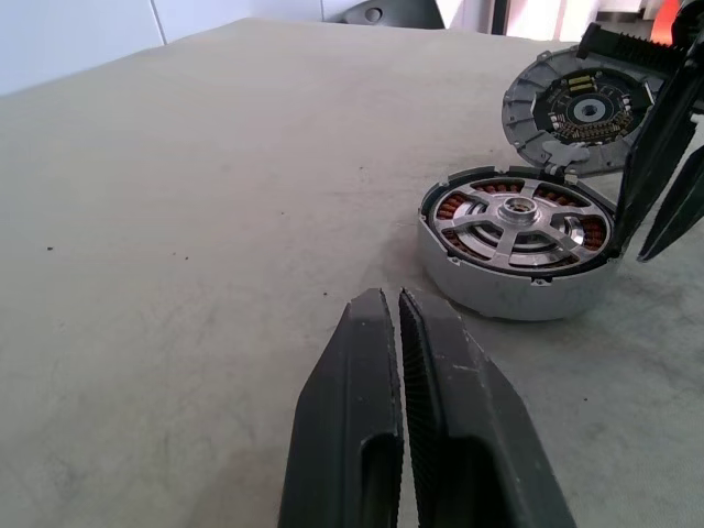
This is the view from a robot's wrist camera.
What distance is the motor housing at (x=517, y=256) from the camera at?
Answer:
approximately 19.1 cm
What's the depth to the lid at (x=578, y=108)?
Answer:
approximately 22.1 cm
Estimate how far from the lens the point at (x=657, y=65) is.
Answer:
approximately 18.2 cm
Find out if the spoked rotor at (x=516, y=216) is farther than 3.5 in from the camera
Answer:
yes
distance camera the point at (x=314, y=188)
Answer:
approximately 29.1 cm
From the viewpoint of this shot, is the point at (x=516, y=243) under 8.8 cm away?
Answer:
no
